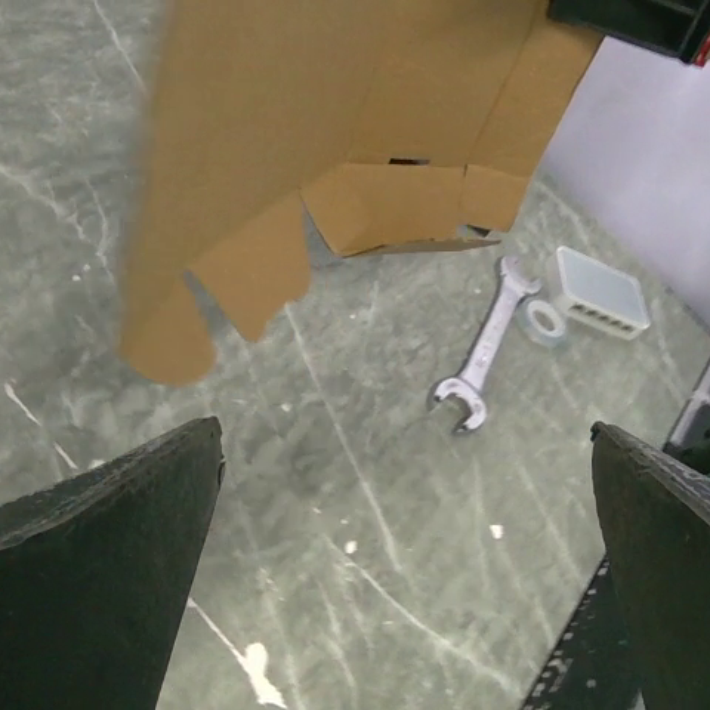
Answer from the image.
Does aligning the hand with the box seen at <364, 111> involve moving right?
No.
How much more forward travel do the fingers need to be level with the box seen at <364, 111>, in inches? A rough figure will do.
9 inches.
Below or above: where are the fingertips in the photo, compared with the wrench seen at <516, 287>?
Below.
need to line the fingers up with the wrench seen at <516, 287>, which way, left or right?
Right.
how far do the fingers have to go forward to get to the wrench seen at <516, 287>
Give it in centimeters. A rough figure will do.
34 centimeters.
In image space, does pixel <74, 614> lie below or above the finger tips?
Below.
